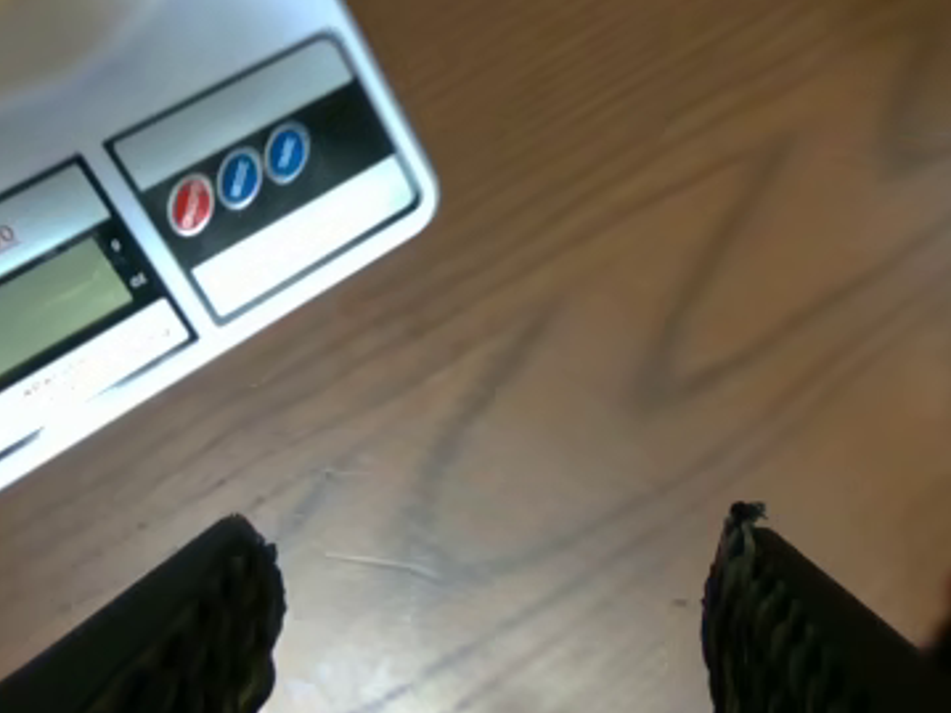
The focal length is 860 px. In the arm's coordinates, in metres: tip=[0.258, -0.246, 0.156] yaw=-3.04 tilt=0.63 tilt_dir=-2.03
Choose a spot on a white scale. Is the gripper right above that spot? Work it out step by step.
White scale: at (27, 208)
Going straight down, the gripper lands at: (292, 420)
Gap right in the image ≈ -0.068 m
Gap up in the image ≈ 0.055 m
Image right, in the arm's axes = (cos(yaw), sin(yaw)) = (cos(-3.04), sin(-3.04)) = (-0.995, -0.101)
Image up, in the arm's axes = (-sin(yaw), cos(yaw)) = (0.101, -0.995)
Move = gap right · image right + gap up · image up = -0.068 · (-0.995, -0.101) + 0.055 · (0.101, -0.995) = (0.073, -0.048) m
Goal = tip + move = (0.258, -0.246) + (0.073, -0.048) = (0.331, -0.294) m
Distance to move = √(0.073² + (-0.048)²) = 0.087 m
Lined up (within 0.02 m)? 0.087 ≥ 0.02, so no
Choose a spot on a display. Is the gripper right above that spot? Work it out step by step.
Display: at (67, 292)
Going straight down, the gripper lands at: (292, 420)
Gap right in the image ≈ -0.058 m
Gap up in the image ≈ 0.035 m
Image right, in the arm's axes = (cos(yaw), sin(yaw)) = (cos(-3.04), sin(-3.04)) = (-0.995, -0.101)
Image up, in the arm's axes = (-sin(yaw), cos(yaw)) = (0.101, -0.995)
Move = gap right · image right + gap up · image up = -0.058 · (-0.995, -0.101) + 0.035 · (0.101, -0.995) = (0.061, -0.029) m
Goal = tip + move = (0.258, -0.246) + (0.061, -0.029) = (0.319, -0.275) m
Distance to move = √(0.061² + (-0.029)²) = 0.068 m
Lined up (within 0.02 m)? 0.068 ≥ 0.02, so no
